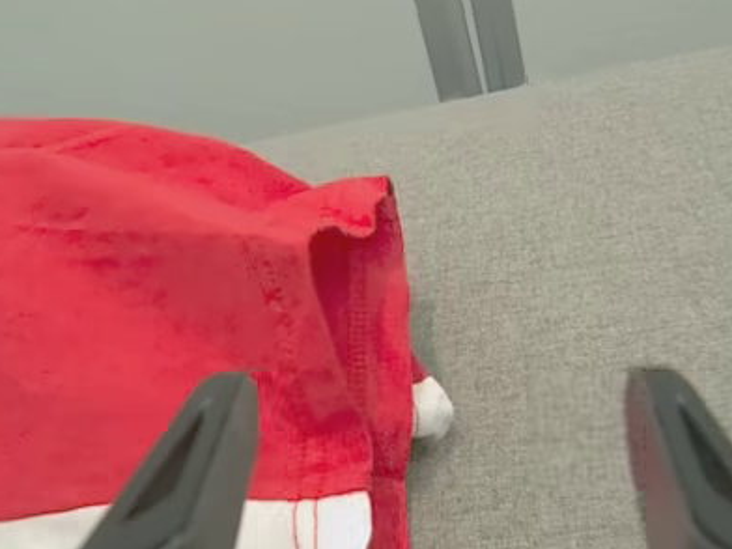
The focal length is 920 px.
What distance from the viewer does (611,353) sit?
0.855 feet

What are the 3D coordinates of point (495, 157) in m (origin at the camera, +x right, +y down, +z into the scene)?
(0.055, -0.048, 0.384)

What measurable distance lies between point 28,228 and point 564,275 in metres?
0.16

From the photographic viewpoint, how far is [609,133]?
0.38 meters

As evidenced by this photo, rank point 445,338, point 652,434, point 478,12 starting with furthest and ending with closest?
1. point 478,12
2. point 445,338
3. point 652,434

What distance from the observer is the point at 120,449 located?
22.9cm

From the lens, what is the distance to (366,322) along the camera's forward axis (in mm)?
235

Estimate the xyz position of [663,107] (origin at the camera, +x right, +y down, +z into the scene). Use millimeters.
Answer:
(127, -70, 388)

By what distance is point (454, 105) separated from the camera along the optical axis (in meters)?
0.46

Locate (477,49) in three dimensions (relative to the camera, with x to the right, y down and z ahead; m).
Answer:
(0.092, -0.182, 0.758)

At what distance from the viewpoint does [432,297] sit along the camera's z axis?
30.5 centimetres

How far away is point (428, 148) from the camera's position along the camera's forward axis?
1.351 ft

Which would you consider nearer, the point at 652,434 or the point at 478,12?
the point at 652,434

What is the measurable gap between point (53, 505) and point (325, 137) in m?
0.27

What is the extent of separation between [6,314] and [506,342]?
0.470 feet

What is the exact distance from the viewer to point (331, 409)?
0.22 m

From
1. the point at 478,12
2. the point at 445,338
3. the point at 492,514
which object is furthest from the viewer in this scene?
the point at 478,12

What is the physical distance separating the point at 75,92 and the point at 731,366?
68.4cm

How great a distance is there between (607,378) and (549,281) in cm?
5.1

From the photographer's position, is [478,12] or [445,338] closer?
[445,338]

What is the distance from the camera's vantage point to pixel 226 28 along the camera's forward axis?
763mm

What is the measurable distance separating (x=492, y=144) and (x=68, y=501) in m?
0.24
